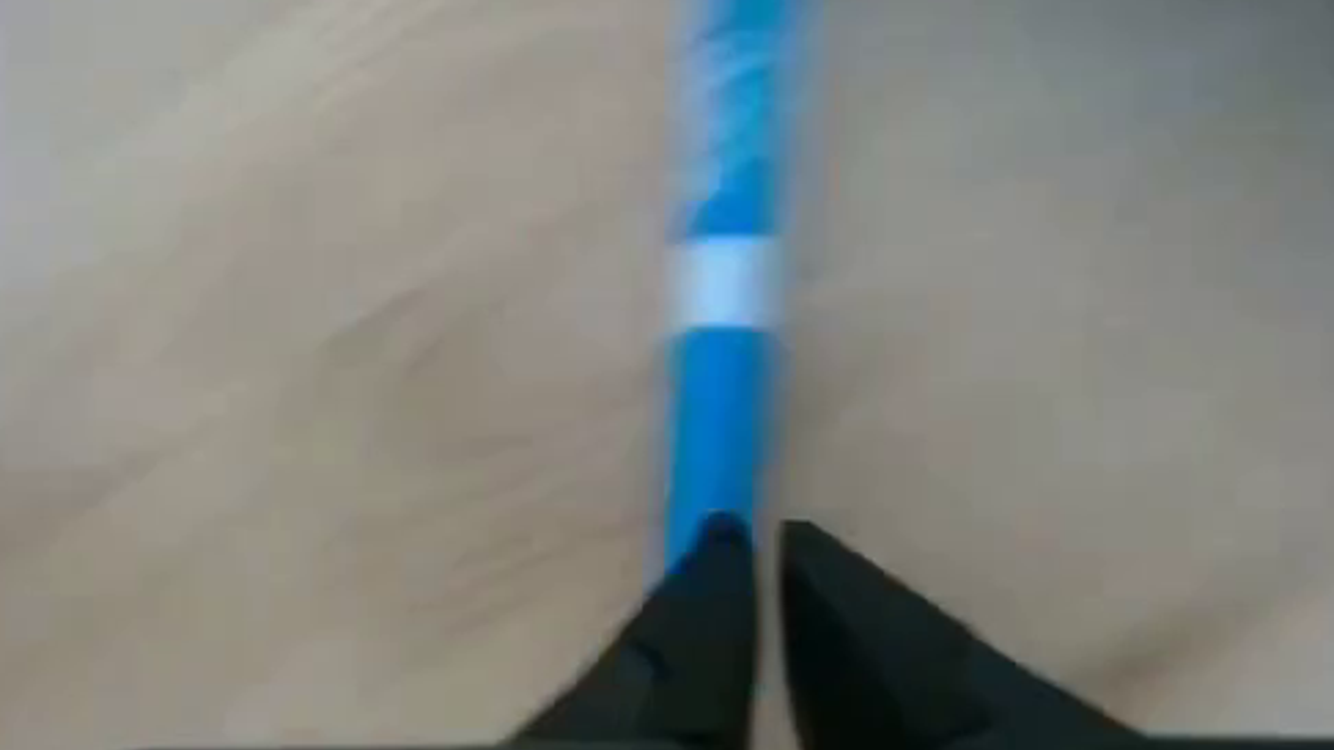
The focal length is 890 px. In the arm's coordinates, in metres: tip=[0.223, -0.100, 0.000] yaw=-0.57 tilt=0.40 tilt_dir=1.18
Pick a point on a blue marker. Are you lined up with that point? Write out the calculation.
Blue marker: pixel (720, 361)
Going straight down, the gripper lands at: (752, 534)
Gap right in the image ≈ -0.004 m
Gap up in the image ≈ 0.025 m
Image right, in the arm's axes = (cos(yaw), sin(yaw)) = (cos(-0.57), sin(-0.57)) = (0.842, -0.540)
Image up, in the arm's axes = (-sin(yaw), cos(yaw)) = (0.540, 0.842)
Move = gap right × image right + gap up × image up = -0.004 × (0.842, -0.540) + 0.025 × (0.540, 0.842) = (0.010, 0.023) m
Target = tip + move = (0.223, -0.100) + (0.010, 0.023) = (0.233, -0.077) m
Length of the move = √(0.010² + 0.023²) = 0.025 m
Lined up (within 0.02 m)? 0.025 ≥ 0.02, so no
